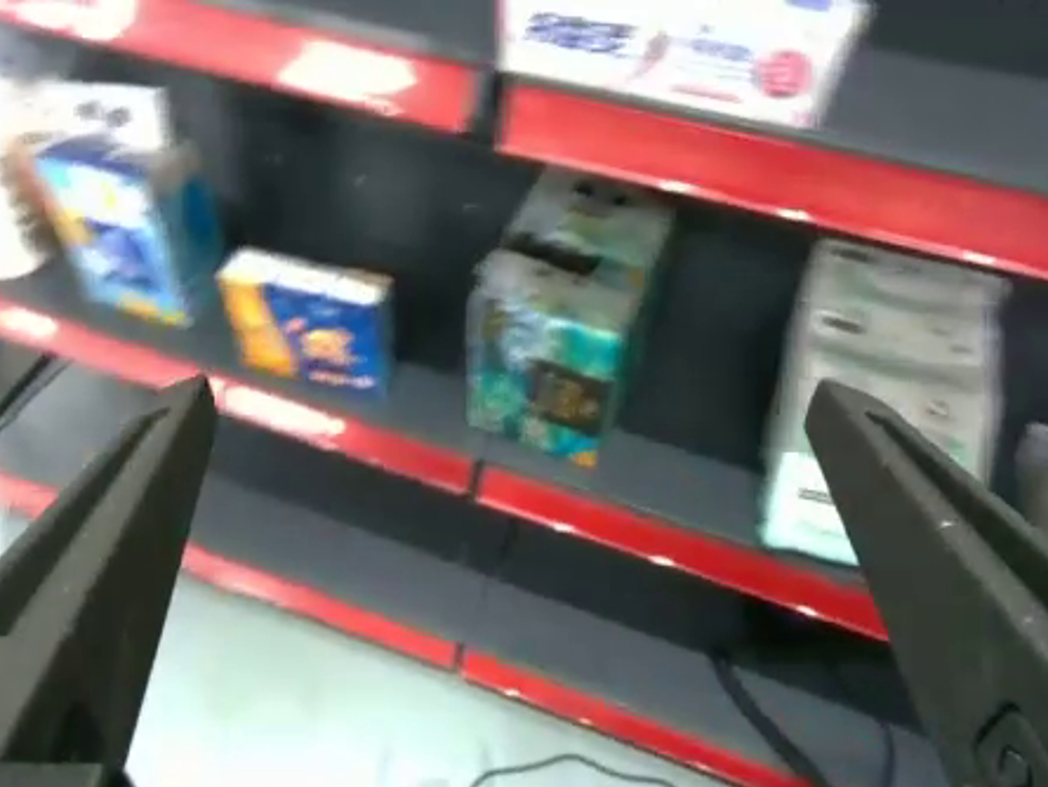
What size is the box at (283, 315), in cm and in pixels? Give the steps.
Actual span: about 18.1 cm
Opposite edges: (225, 303), (389, 337)
Span in the image = sqrt((389 - 225)^2 + (337 - 303)^2) = 167 px
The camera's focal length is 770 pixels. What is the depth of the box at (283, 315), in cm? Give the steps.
Depth = focal length * actual span / span in the image = 770 * 18.1 / 167 = 83.5 cm
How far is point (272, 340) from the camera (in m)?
0.830
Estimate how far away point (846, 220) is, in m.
0.444
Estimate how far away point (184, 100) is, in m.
0.933
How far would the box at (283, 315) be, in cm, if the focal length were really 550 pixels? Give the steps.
Depth = focal length * actual span / span in the image = 550 * 18.1 / 167 = 59.6 cm
